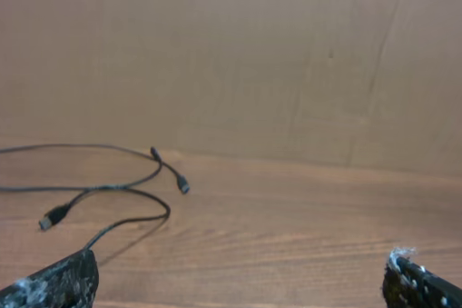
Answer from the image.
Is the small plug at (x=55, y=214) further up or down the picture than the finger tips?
up

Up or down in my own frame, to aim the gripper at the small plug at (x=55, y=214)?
down

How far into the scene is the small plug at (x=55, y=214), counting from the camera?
roughly 378 mm

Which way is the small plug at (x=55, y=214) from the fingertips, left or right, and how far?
left: 245 mm

